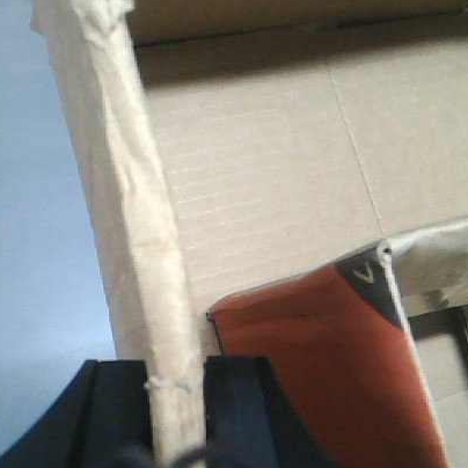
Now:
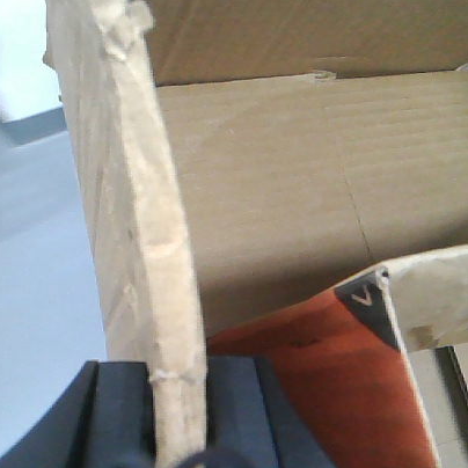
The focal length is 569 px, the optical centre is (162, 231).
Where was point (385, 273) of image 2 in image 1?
[387, 250]
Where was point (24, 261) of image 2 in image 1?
[28, 212]
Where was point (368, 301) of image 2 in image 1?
[370, 278]
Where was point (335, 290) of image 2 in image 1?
[336, 264]
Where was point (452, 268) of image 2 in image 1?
[457, 239]
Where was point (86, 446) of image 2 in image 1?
on the gripper
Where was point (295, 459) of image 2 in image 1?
on the gripper
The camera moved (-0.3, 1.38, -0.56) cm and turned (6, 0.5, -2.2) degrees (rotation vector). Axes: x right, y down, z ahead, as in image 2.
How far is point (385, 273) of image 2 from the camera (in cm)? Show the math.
Match in image 1: (387, 250)
Lens distortion: small
Without the rotation = (387, 250) rotated by (-6, -0.5, 2.2) degrees = (381, 319)
Shift in y = 319 − 273 = 46 px
Pixels from centre = 319 − 231 = 88 px
Depth = (focal length × move down − pixels from centre × move ahead) / shift = (569 × 1.38 − 88 × (-0.56)) / 46 = (785.22 − (-49.28)) / 46 = 834.5 / 46 = 18.1 cm
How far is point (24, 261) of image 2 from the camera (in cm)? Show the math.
Match in image 1: (28, 212)
Lens distortion: small
Without the rotation = (28, 212) rotated by (-6, -0.5, 2.2) degrees = (22, 266)
Shift in y = 266 − 261 = 5 px, too small to triangulate
Depth by eye ≈ 125.8 cm
